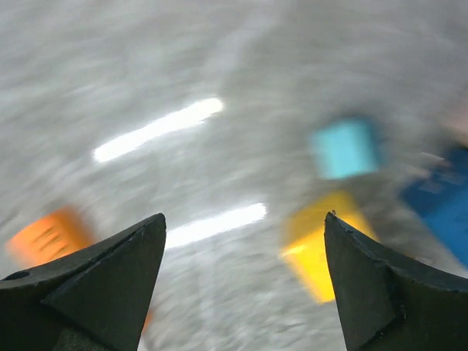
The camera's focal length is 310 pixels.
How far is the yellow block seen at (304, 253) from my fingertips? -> 9.3cm.
